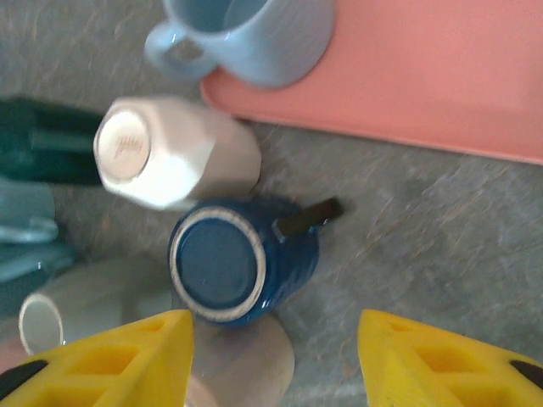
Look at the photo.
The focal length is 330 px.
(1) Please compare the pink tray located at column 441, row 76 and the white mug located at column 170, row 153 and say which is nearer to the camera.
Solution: That would be the white mug.
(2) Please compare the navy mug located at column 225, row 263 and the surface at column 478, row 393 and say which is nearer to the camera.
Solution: That would be the surface at column 478, row 393.
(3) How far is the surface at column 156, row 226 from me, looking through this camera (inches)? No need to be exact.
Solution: That's 13 in.
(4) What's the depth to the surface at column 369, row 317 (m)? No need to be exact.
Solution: Depth: 0.08 m.
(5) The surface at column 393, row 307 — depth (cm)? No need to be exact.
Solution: Looks like 25 cm.
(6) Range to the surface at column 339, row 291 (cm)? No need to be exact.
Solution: About 26 cm.
